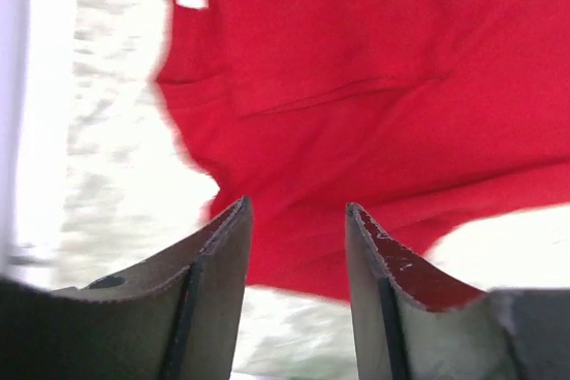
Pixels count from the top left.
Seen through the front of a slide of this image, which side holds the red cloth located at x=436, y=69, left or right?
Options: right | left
right
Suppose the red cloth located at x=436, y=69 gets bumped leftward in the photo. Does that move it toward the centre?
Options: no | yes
yes
